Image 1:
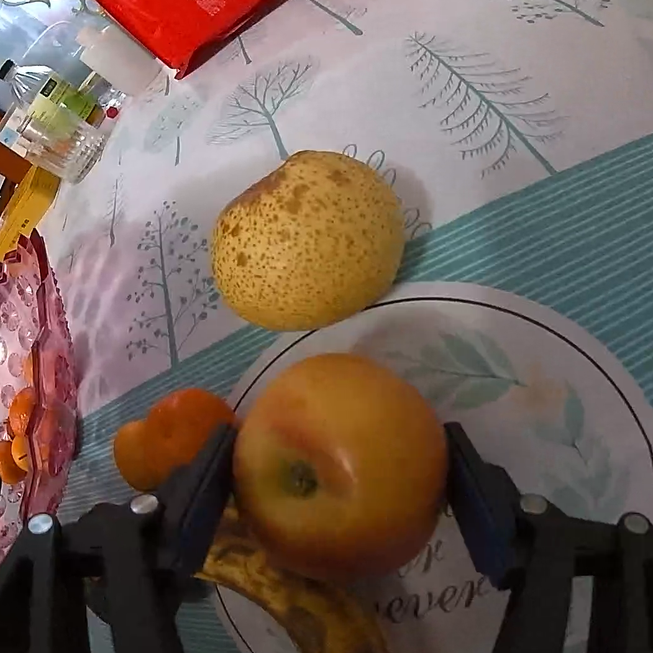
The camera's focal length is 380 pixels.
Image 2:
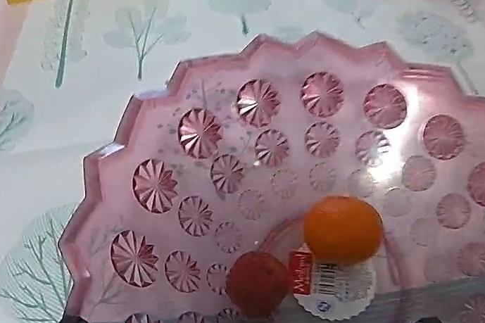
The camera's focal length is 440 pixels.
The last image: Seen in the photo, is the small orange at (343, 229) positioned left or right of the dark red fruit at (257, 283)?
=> right
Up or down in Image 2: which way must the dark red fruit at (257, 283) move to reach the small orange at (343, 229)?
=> up
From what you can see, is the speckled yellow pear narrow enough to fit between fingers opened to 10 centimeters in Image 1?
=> yes
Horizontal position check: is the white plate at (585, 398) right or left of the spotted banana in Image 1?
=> right
